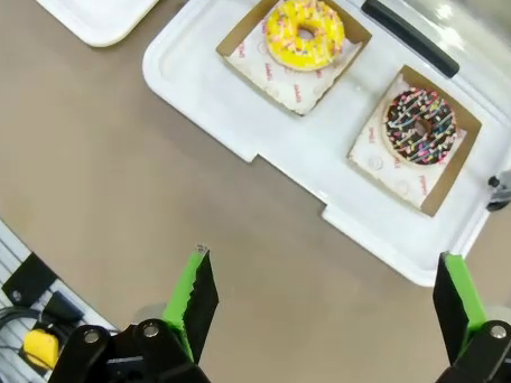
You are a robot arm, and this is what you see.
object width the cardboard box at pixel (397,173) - 132 millimeters
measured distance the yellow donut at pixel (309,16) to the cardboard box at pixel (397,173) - 218 millimeters
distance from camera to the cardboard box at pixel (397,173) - 490 millimeters
